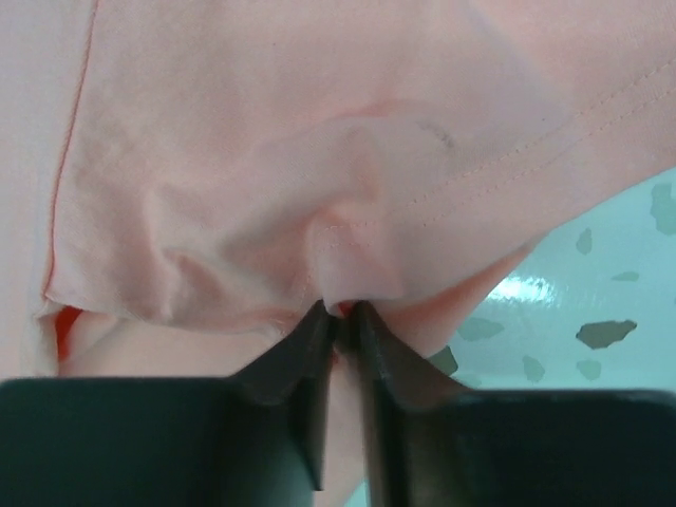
**Question:** Report the depth value at the surface at column 256, row 216. [m] Roughly is fine. Answer in a sentence.
**Answer:** The scene depth at the surface at column 256, row 216 is 0.15m.

**Question:** Estimate the distance between the camera and the surface at column 560, row 359. [m] Roughly is fine. Answer in a sentence.
**Answer:** The camera is separated from the surface at column 560, row 359 by 0.15m.

**Question:** Distance of the surface at column 223, row 184 from the lens in m? Roughly is fine. Answer in a sentence.
**Answer:** From where the picture was taken, the surface at column 223, row 184 is about 0.16m away.

**Question:** How far away from the viewer does the surface at column 430, row 105 sit in m? Roughly is fine. Answer in a sentence.
**Answer:** The surface at column 430, row 105 lies at roughly 0.14m from the camera.

**Question:** How far is the surface at column 12, row 354 from where the picture was taken in m? Roughly is fine. Answer in a sentence.
**Answer:** From the viewpoint of this photo, the surface at column 12, row 354 is 0.18m away.

**Question:** How far is the surface at column 560, row 359 from the surface at column 594, row 118 in m? Roughly is fine. Answer in a sentence.
**Answer:** The direct distance between the surface at column 560, row 359 and the surface at column 594, row 118 works out to 0.09m.

**Question:** How far does the surface at column 564, row 220 lie from the point of view of this shot in m? Roughly is fine. Answer in a sentence.
**Answer:** Relative to the camera, the surface at column 564, row 220 sits at a depth of 0.14m.

